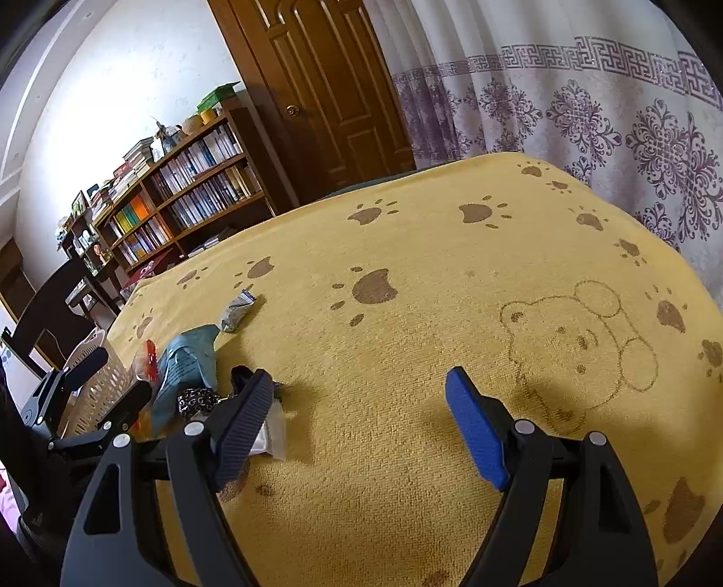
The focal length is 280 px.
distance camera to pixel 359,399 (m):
0.16
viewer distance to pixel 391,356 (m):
0.18
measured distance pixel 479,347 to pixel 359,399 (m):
0.08
